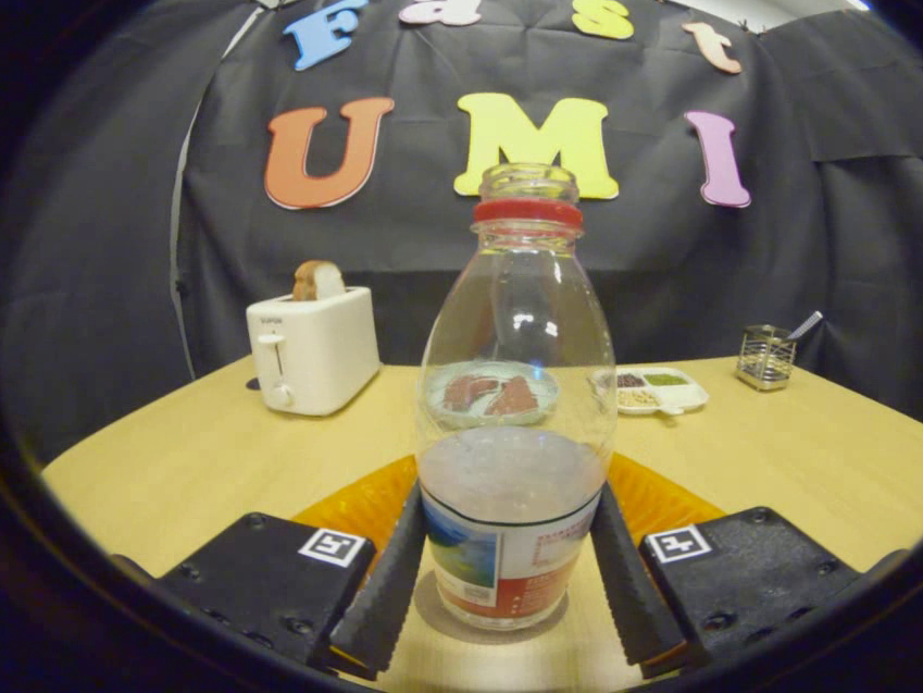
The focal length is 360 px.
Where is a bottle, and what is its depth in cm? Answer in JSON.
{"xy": [518, 375], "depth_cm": 8.7}
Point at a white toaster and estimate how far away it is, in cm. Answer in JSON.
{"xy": [314, 346], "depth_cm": 37.7}
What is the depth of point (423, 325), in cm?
67.3
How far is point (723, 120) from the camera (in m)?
0.68
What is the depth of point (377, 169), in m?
0.64
